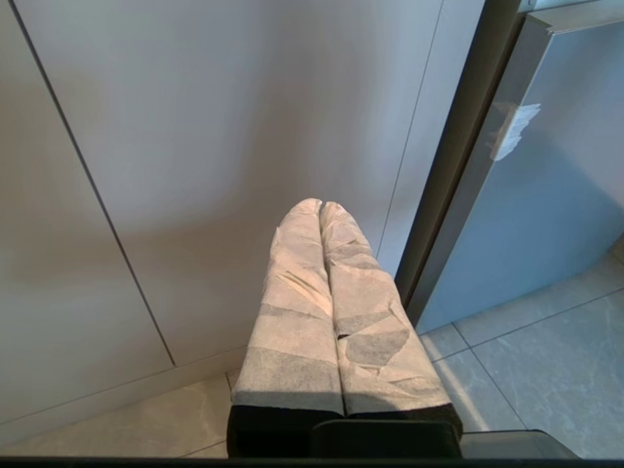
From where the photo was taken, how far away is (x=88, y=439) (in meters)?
0.878

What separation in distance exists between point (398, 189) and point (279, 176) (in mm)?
249

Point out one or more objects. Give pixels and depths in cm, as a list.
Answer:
- white cabinet [190,129]: 49.2 cm

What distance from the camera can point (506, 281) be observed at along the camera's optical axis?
1063 millimetres

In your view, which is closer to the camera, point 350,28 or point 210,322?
point 350,28

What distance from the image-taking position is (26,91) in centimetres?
38.2

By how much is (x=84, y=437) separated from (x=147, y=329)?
1.194 feet

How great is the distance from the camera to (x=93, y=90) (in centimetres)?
41.0

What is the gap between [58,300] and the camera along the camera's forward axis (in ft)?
1.931

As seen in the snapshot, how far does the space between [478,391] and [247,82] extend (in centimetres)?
90.6

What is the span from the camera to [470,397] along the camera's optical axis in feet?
3.374

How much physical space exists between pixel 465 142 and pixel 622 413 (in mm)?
793

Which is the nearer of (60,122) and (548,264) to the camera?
(60,122)

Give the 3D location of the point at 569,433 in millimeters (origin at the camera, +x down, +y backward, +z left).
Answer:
(443, -992, -569)

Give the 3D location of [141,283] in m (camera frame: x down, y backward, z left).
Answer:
(0.075, -0.640, 0.264)

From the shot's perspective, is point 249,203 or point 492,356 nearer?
point 249,203

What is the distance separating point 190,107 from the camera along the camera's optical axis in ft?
1.549

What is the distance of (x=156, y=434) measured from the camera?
89.8 cm
